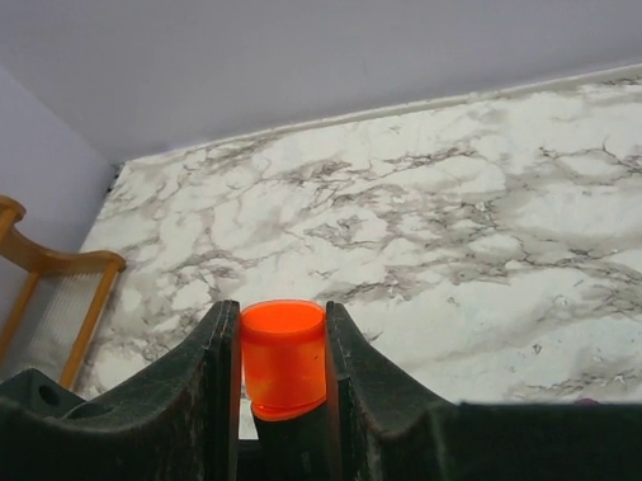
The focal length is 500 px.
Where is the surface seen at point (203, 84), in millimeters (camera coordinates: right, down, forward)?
(-159, -211, 671)

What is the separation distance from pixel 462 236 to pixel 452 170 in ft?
0.28

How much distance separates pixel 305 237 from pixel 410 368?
0.657 ft

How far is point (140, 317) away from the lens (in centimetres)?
60.9

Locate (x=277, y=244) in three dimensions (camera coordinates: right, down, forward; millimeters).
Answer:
(-51, 5, 577)

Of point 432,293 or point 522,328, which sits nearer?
point 522,328

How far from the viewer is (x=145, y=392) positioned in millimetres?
81

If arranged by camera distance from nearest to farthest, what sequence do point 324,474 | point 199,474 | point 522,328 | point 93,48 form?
point 199,474 → point 324,474 → point 522,328 → point 93,48

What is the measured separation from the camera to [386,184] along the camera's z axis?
555 mm

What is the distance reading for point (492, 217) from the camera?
0.47 meters

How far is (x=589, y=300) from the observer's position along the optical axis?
0.40 meters

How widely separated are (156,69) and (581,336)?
59.0 cm

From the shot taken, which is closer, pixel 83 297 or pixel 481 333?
pixel 481 333

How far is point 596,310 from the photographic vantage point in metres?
0.39

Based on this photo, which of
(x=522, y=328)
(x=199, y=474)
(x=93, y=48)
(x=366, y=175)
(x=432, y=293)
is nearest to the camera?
(x=199, y=474)

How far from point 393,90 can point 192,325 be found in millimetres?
369

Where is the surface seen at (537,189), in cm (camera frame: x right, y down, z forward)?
(20.1, -4.7, 47.1)

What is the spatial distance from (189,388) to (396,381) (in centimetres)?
3.6

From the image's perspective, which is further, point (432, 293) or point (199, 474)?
point (432, 293)

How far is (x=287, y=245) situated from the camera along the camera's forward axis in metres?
0.57

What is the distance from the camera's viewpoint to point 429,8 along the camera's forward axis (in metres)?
0.51

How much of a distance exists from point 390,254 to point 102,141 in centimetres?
57.9

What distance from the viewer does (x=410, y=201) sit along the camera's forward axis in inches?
20.79
